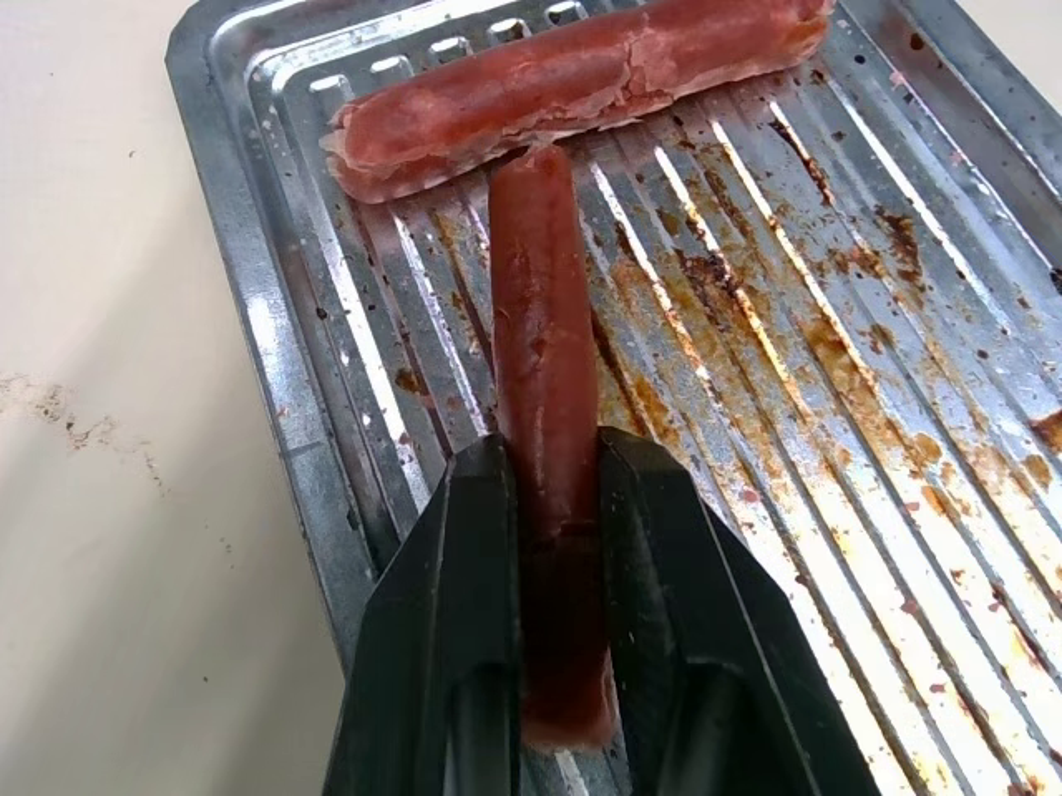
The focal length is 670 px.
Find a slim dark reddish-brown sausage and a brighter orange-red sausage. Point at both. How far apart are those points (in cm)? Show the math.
Slim dark reddish-brown sausage: at (543, 383), depth ≈ 9.6 cm
Brighter orange-red sausage: at (565, 93), depth ≈ 12.0 cm
Offset in the image plane ≈ 5.3 cm
Depth offset = 12.0 − 9.6 = 2.4 cm
Total distance = √(offset in the image plane² + depth offset²) = √(5.3² + 2.4²) = 5.8 cm
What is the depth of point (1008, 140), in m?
0.134
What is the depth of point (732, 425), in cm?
11.8
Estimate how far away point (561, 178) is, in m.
0.115
